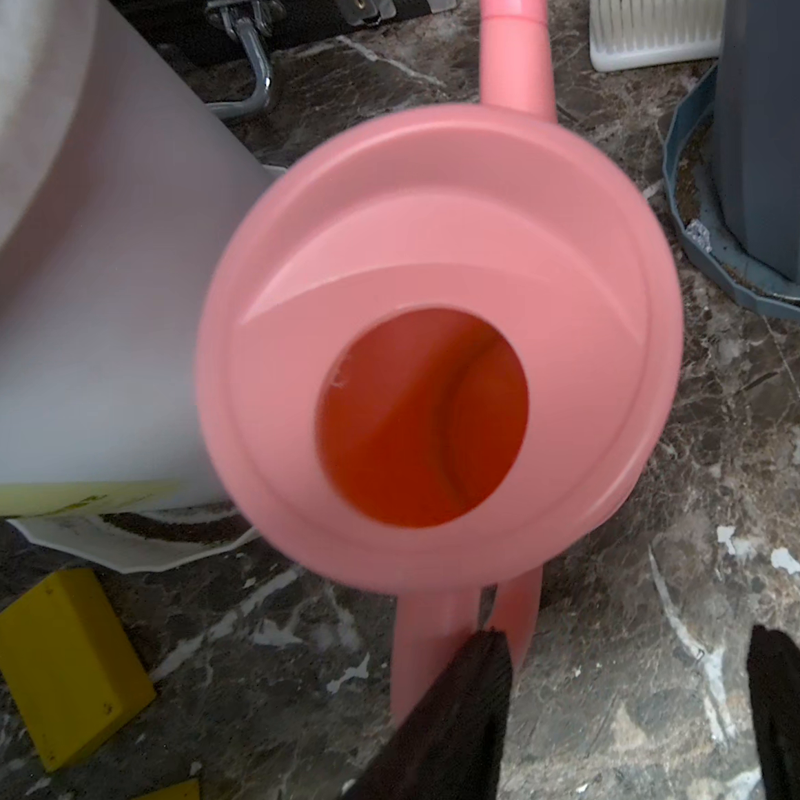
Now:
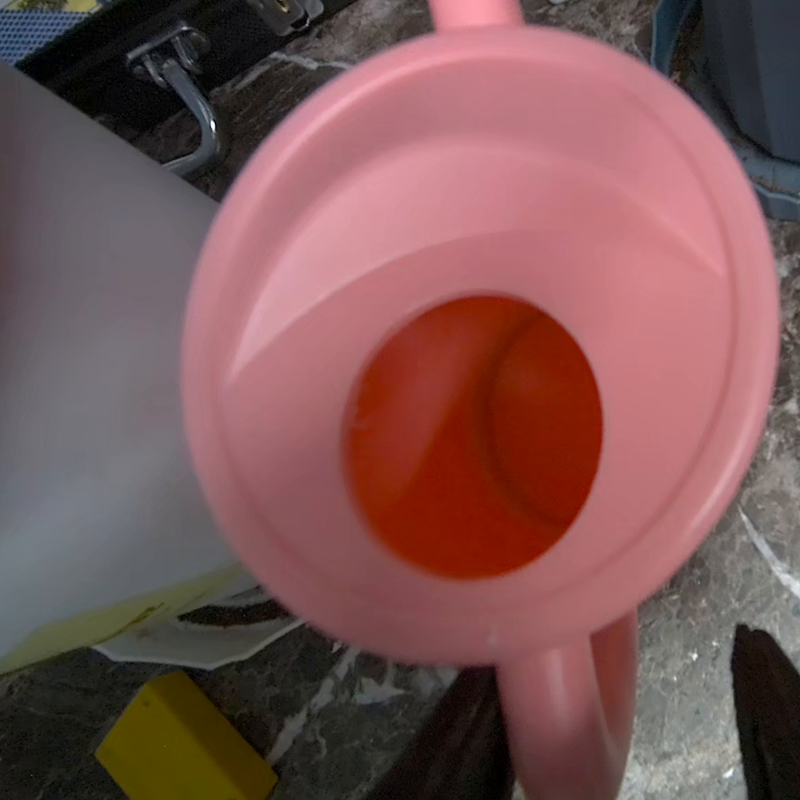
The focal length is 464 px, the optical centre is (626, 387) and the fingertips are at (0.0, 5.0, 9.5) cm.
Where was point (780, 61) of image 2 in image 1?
[757, 184]
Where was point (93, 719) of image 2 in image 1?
out of view
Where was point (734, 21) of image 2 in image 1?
[728, 141]
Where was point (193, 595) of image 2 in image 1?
[134, 497]
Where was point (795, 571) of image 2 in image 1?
[684, 617]
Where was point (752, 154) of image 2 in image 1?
[732, 246]
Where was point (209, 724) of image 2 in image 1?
[104, 627]
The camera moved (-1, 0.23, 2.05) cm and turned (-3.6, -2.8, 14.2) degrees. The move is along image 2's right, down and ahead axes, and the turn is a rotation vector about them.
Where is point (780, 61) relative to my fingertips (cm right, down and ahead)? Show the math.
Match in image 1: (757, 184)
Lens distortion: small, but non-square pixels can throw off triangulation
Depth by eye: about 13.3 cm
Right of the camera: about 4.4 cm
Down from the camera: about -8.8 cm
Offset = (right, down, depth) - fingertips = (4.4, -8.8, 13.3) - (0.0, 5.0, 9.5) = (4.4, -13.8, 3.8) cm
If I closed now, would that point be between the fingertips? no
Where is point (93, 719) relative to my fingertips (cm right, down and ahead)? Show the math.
Match in image 1: out of view, so can't triangulate
Depth by eye: about 18.4 cm
Right of the camera: about -21.2 cm
Down from the camera: about 12.4 cm
Offset = (right, down, depth) - fingertips = (-21.2, 12.4, 18.4) - (0.0, 5.0, 9.5) = (-21.2, 7.4, 8.9) cm
If I closed now, would that point be between the fingertips? no
